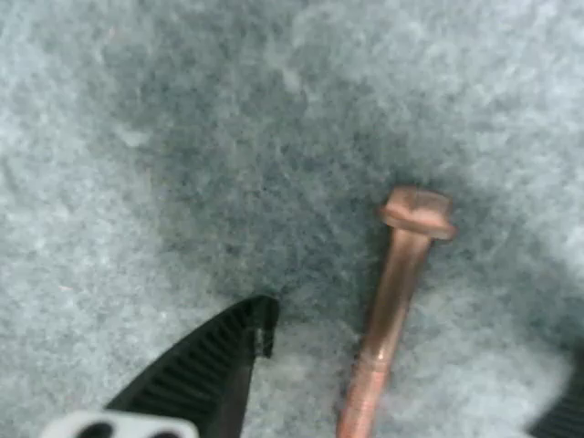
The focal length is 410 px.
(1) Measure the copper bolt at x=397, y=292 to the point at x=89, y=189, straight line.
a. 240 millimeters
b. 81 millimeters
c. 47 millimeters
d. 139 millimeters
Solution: b
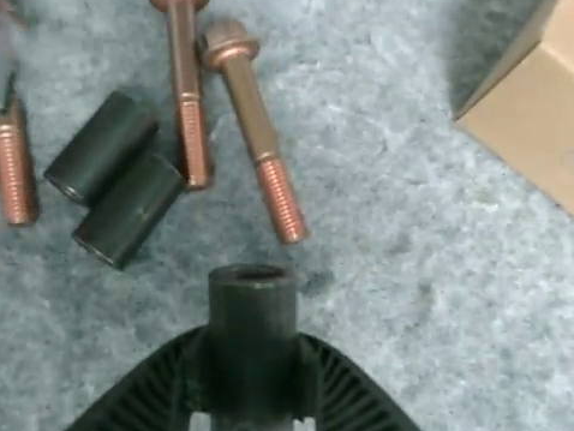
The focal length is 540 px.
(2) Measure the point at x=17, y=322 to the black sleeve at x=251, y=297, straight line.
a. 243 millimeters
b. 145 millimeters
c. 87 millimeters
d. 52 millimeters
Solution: c
